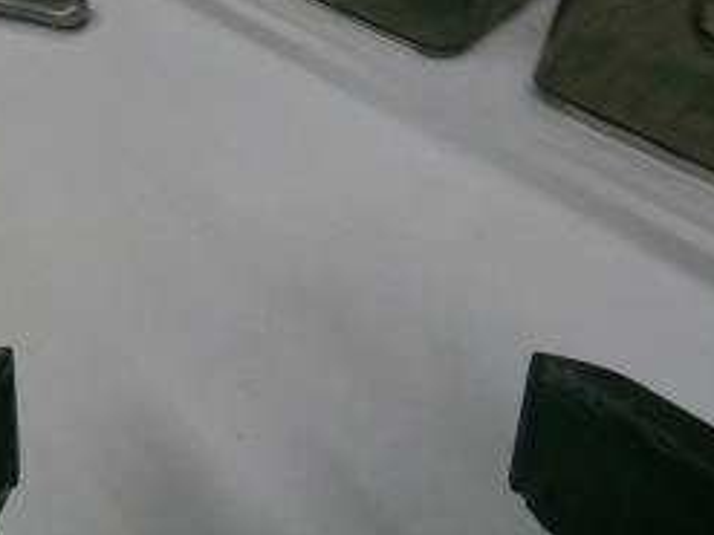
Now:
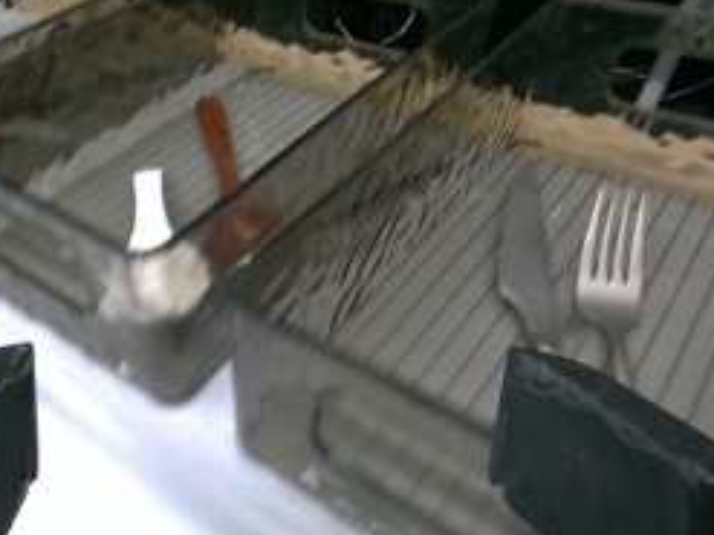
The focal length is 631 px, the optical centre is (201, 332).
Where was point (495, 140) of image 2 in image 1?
out of view
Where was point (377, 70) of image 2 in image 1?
out of view
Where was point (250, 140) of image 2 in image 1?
out of view
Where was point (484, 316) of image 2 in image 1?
out of view
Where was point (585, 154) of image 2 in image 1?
out of view
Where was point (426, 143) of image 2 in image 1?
out of view
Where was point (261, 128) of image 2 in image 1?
out of view
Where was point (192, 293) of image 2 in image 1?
out of view
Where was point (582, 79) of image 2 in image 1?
out of view
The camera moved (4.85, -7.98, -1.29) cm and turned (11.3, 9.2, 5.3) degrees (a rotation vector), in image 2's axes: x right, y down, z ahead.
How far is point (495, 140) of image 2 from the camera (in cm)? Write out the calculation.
Same point in image 1: out of view, so can't triangulate
Depth ≈ 32.2 cm
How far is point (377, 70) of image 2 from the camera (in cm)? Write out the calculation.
Same point in image 1: out of view, so can't triangulate
Depth ≈ 37.5 cm
